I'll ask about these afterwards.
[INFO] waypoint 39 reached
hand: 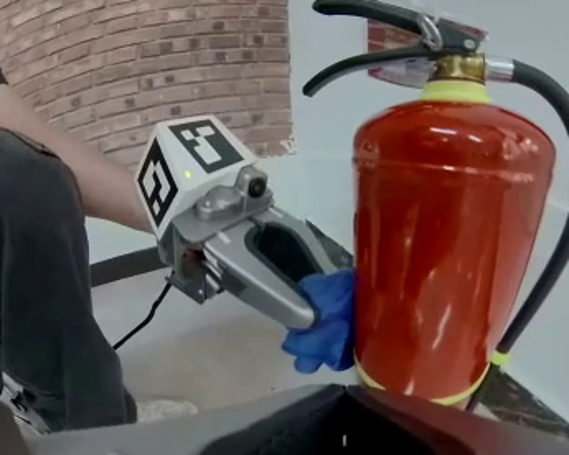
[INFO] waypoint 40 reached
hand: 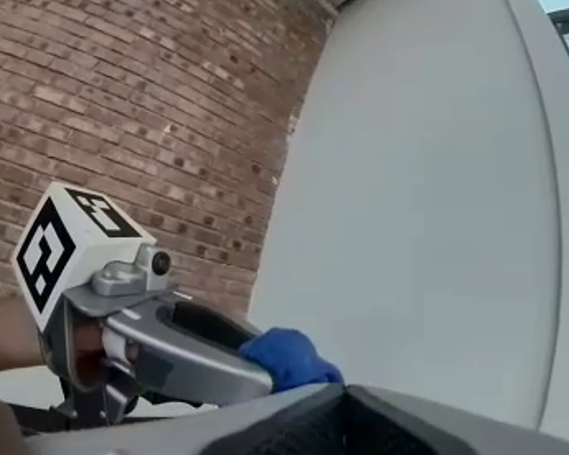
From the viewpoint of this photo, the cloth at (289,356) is 5.2 inches away.
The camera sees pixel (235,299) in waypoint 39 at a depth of 27.4 inches.
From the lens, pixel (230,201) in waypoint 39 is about 8.3 inches away.
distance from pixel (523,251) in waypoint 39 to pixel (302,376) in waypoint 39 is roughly 16.8 inches
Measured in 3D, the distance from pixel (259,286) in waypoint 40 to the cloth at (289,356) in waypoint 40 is 37.1 inches.
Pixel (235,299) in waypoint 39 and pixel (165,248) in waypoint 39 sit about 20.5 inches from each other.
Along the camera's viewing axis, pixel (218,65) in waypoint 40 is 42.4 inches out.
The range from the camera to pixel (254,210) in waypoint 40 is 44.4 inches.
